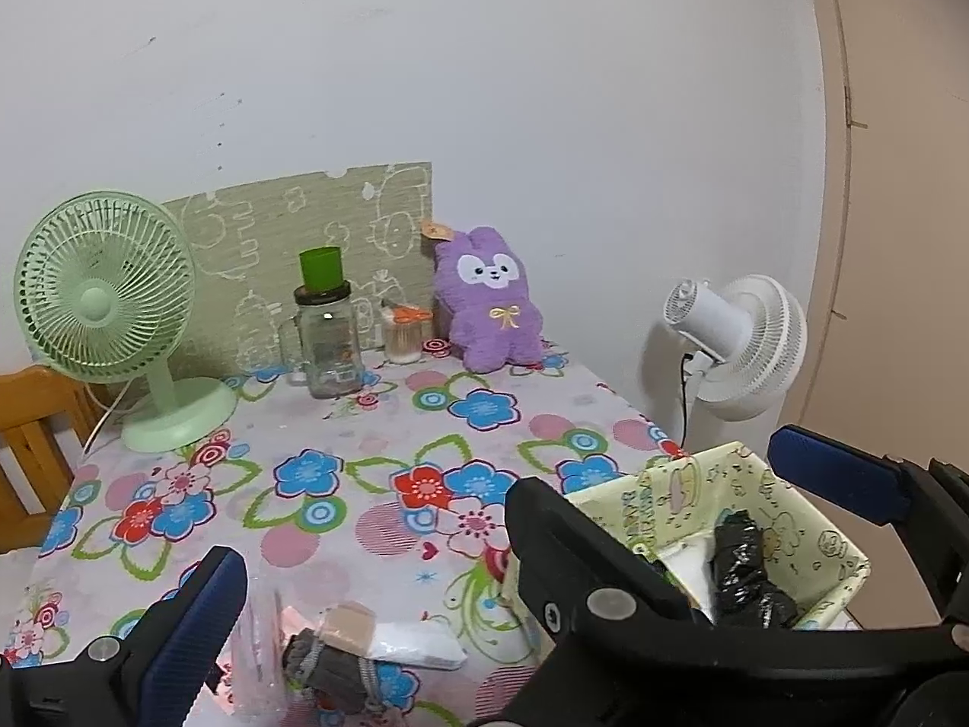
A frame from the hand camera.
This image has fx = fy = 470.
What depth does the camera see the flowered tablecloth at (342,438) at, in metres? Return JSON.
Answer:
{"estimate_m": 0.517}
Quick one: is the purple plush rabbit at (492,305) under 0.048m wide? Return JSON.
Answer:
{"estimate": false}
